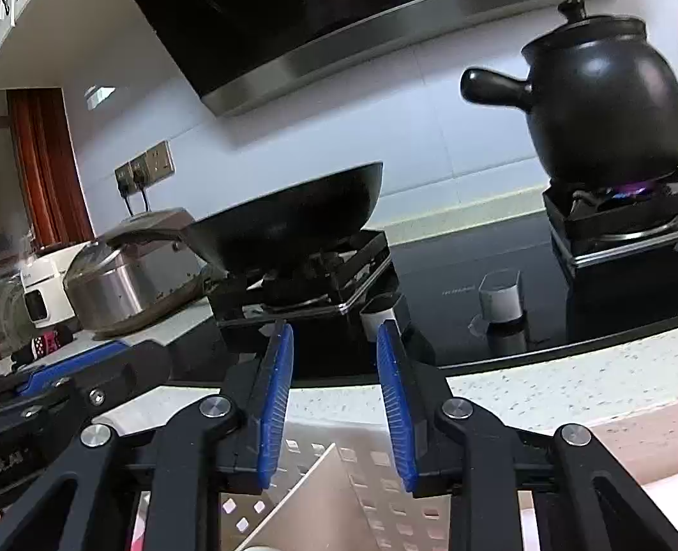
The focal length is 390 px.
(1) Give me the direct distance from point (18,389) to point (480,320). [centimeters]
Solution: ~33.0 cm
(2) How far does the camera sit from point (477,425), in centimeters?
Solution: ~7.6 cm
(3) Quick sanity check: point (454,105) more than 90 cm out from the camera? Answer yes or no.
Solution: No
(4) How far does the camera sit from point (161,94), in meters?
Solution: ~0.904 m
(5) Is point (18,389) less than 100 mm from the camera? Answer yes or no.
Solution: No
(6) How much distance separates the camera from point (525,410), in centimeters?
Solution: ~20.3 cm
